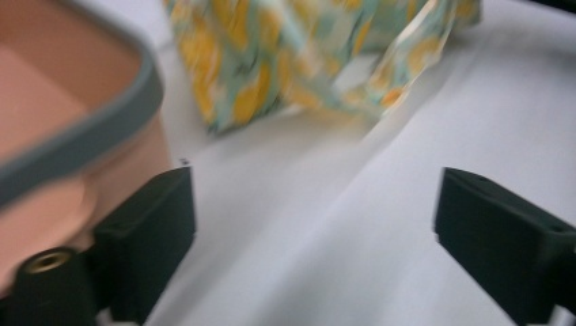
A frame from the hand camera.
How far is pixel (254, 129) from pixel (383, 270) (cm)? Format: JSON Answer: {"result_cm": 12.4}
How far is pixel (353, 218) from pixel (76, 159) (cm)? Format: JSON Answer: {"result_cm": 14.1}
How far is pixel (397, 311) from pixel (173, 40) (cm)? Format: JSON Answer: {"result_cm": 27.7}
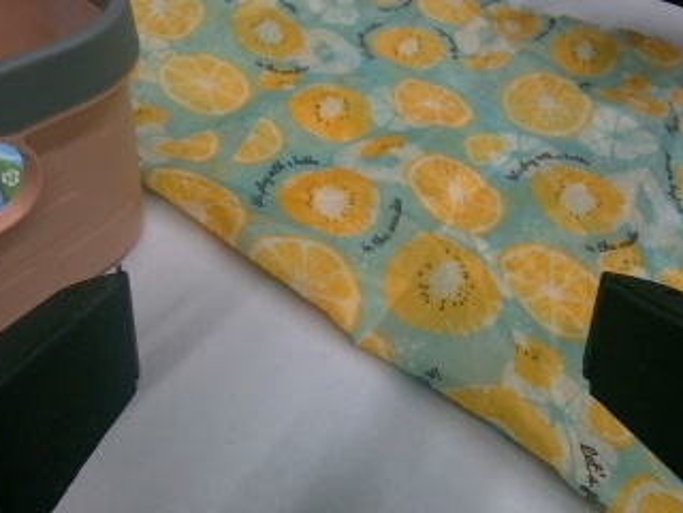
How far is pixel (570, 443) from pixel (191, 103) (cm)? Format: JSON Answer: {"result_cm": 22.5}
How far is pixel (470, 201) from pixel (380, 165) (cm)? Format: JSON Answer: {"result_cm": 4.7}
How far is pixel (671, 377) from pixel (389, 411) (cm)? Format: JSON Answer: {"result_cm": 10.0}
